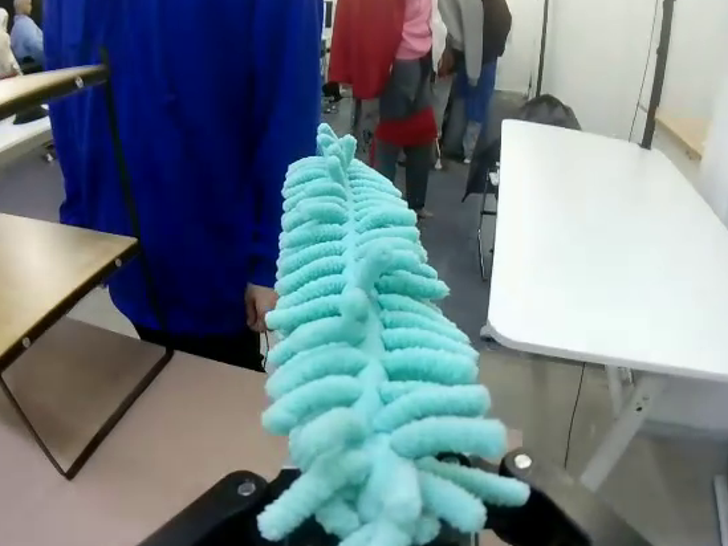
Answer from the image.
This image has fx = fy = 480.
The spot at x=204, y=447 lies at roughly 426 mm from the camera.
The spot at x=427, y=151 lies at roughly 2429 mm from the camera.
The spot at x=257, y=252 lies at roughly 681 mm from the camera.
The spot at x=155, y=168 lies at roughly 603 mm from the camera.
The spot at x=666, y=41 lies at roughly 1213 mm from the camera.
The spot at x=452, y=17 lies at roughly 2773 mm from the camera.
